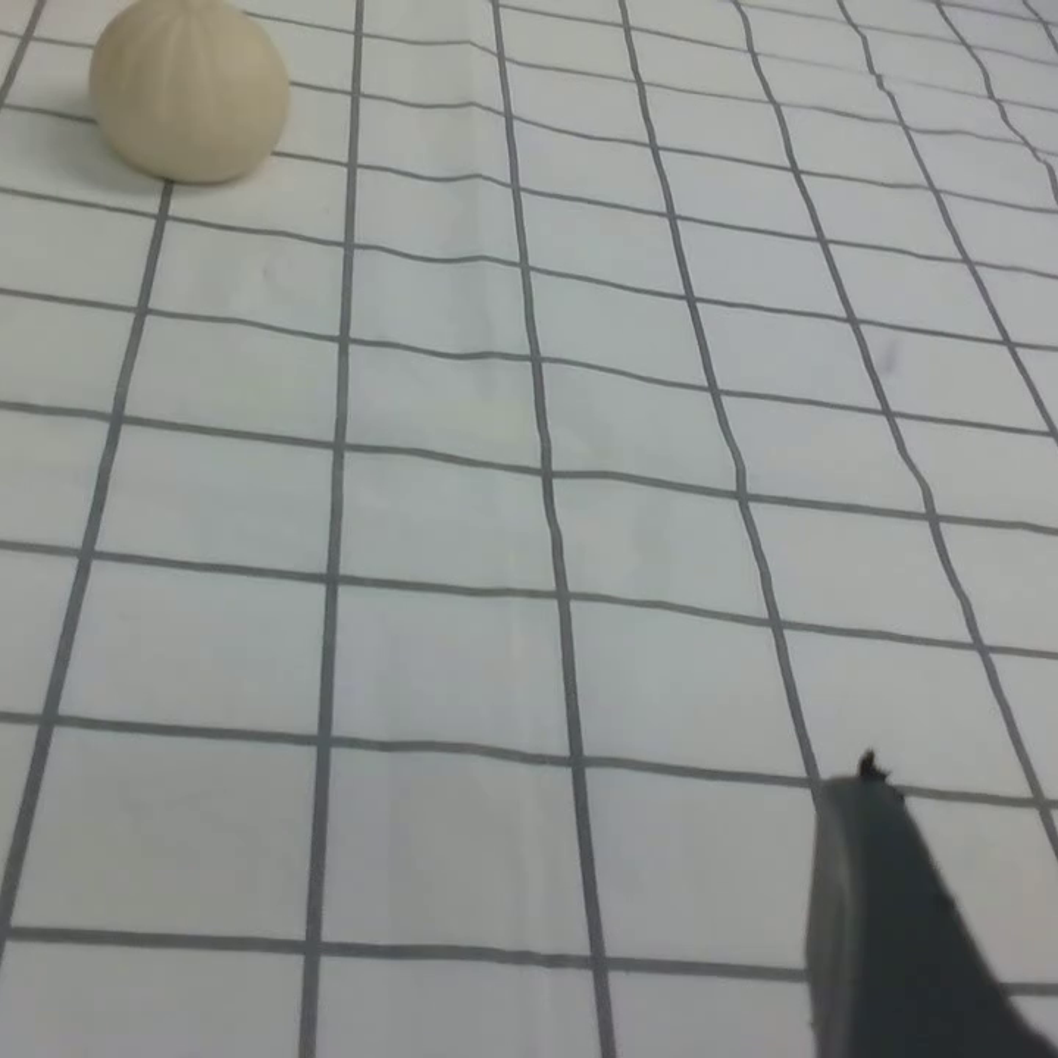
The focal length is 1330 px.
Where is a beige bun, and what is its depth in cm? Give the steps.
Pixel: (187, 78)
Edges: (90, 91), (288, 91)
Span in pixels = 288 - 90 = 198 px
Real span ≈ 5.1 cm
Depth = focal length × real span / span in pixels = 1330 × 5.1 / 198 = 34.3 cm
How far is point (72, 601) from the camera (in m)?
0.255
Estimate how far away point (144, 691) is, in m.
0.244
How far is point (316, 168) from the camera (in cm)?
37.6
